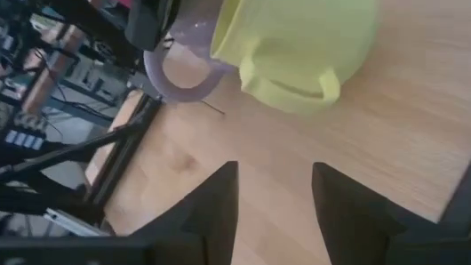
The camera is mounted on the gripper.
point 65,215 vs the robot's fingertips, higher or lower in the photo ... lower
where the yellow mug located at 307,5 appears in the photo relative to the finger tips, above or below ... above
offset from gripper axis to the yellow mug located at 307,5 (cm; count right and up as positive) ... (+2.2, +6.2)
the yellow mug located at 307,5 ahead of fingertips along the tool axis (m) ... 0.098
